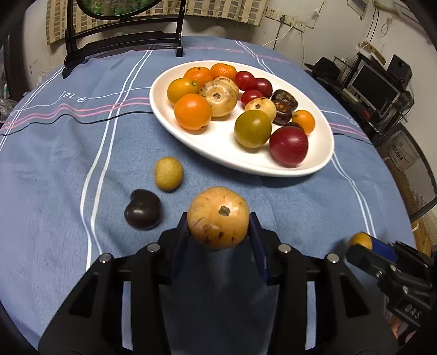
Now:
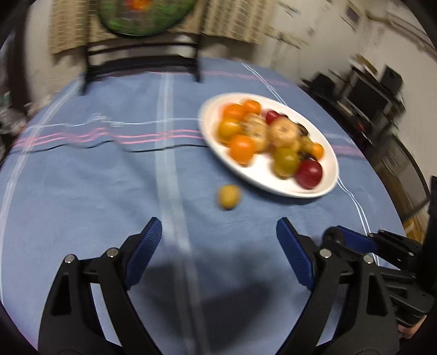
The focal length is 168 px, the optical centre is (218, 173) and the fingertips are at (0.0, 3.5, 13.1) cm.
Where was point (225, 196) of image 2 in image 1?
[160, 168]
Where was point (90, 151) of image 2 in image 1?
[49, 127]
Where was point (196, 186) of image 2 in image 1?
[129, 156]
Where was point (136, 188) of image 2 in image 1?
[70, 158]
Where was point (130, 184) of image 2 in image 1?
[67, 153]
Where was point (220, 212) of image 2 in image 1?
[149, 189]
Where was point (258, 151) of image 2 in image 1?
[218, 117]
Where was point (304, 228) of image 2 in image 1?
[273, 220]
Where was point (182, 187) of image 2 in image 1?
[113, 158]
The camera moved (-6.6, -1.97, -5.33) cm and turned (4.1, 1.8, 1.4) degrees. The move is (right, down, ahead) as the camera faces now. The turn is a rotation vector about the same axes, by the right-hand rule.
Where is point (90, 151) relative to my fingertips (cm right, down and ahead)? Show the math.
Match in image 1: (49, 127)
Lens distortion: too large to triangulate
Depth by eye ≈ 18.8 cm
Right of the camera ≈ -18.4 cm
Down from the camera ≈ -3.1 cm
From the fingertips = (right, down, depth) - fingertips = (-18.4, -3.1, 18.8) - (0.0, 3.5, 13.1) = (-18.4, -6.6, 5.7) cm
Would closing now pinch that exact spot? no
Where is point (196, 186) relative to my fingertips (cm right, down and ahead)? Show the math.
Match in image 1: (129, 156)
Lens distortion: too large to triangulate
Depth by eye ≈ 20.2 cm
Right of the camera = (x - centre x) × depth / focal length = (196 - 218) × 20.2 / 168 = -2.6 cm
Down from the camera = (y - centre y) × depth / focal length = (186 - 173) × 20.2 / 168 = 1.6 cm
From the fingertips = (right, down, depth) - fingertips = (-2.6, 1.6, 20.2) - (0.0, 3.5, 13.1) = (-2.6, -1.9, 7.1) cm
Would closing now pinch that exact spot? no
